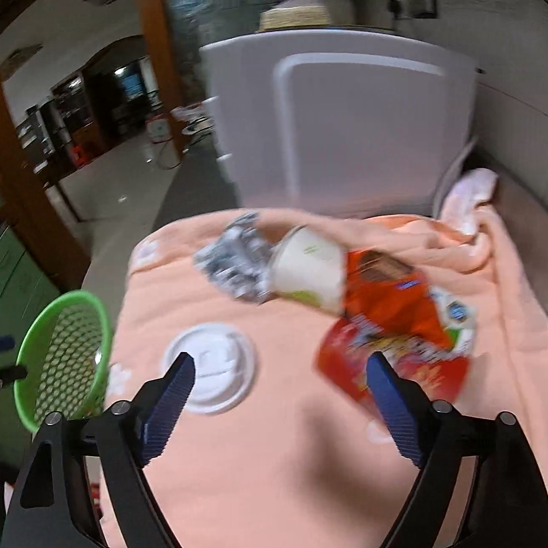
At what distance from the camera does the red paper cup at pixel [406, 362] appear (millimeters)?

I'd say 142 mm.

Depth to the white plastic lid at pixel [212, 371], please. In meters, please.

Close to 0.207 m.

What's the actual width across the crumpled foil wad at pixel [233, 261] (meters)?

I'd estimate 0.068 m.

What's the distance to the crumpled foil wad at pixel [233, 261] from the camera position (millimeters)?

250 mm.

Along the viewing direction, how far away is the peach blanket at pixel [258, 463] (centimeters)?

About 16.9 cm.

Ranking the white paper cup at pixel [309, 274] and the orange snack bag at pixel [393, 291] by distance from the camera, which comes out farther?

The white paper cup, I'd say.

